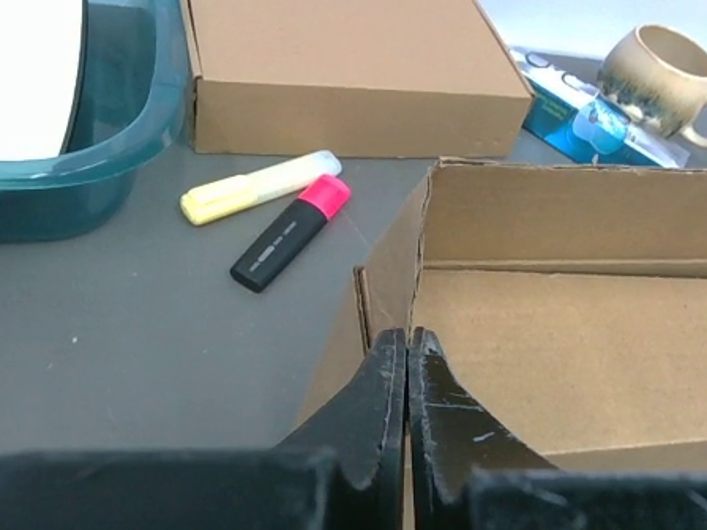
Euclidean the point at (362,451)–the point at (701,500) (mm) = 52
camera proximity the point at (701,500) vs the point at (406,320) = point at (701,500)
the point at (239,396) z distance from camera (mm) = 341
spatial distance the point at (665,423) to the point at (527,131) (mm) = 427
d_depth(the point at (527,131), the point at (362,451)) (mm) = 479
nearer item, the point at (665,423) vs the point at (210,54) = point at (665,423)
